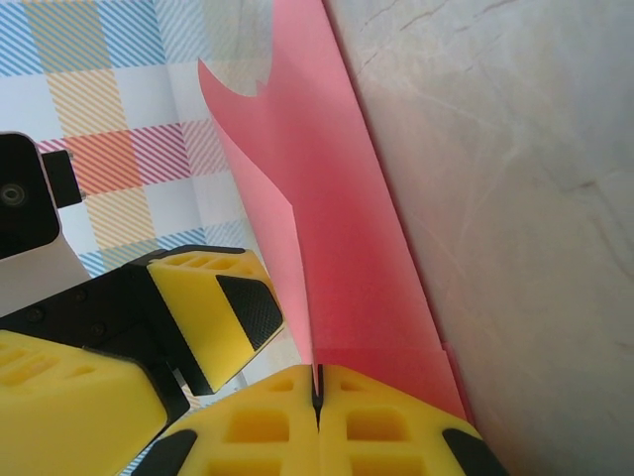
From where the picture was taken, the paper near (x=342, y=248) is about 96 millimeters away.
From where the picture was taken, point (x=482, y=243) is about 63 millimeters away.
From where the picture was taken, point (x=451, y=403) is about 79 millimeters away.
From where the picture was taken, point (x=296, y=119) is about 105 millimeters away.
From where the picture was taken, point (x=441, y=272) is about 75 millimeters away.
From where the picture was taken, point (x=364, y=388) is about 77 millimeters away.
